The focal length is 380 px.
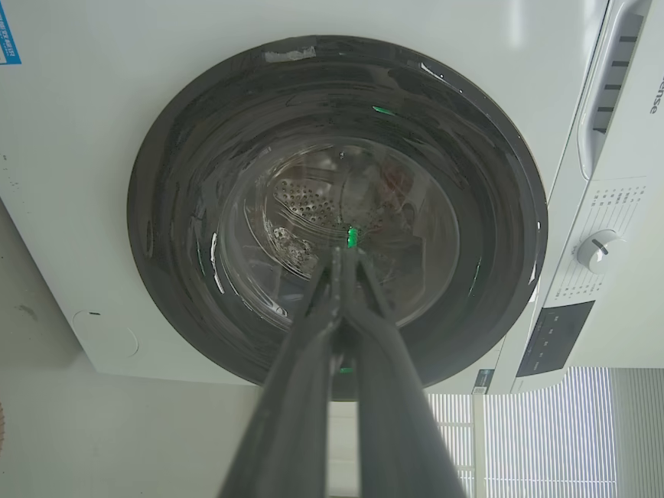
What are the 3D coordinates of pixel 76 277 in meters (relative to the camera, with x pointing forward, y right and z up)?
(0.574, -0.386, -0.043)

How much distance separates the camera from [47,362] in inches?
24.50

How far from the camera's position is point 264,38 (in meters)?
0.345

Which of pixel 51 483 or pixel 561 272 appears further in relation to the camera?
pixel 51 483

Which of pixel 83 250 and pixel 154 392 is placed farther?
pixel 154 392

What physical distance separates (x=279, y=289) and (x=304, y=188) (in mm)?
163

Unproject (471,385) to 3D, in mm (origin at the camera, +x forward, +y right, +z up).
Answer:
(658, 247, -244)

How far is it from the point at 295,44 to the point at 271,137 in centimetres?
10.0

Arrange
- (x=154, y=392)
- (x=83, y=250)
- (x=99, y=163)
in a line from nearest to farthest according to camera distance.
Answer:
(x=99, y=163)
(x=83, y=250)
(x=154, y=392)

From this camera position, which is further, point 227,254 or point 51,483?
point 51,483

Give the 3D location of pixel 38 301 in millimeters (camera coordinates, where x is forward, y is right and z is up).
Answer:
(604, -467, -83)

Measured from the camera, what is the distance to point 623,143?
38.1cm

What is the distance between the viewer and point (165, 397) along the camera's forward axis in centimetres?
96.3

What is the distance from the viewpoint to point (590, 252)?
17.93 inches

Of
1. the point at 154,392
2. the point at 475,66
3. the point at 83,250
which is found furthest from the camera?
the point at 154,392

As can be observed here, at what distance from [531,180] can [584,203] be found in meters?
0.115

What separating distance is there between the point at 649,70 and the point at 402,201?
0.932 ft

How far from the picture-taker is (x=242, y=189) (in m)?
0.456

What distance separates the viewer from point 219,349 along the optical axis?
1.750 ft

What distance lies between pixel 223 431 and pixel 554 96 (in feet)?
4.460

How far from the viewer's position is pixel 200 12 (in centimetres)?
34.4

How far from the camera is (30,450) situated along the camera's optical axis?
0.587 metres

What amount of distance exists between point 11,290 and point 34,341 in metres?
0.093
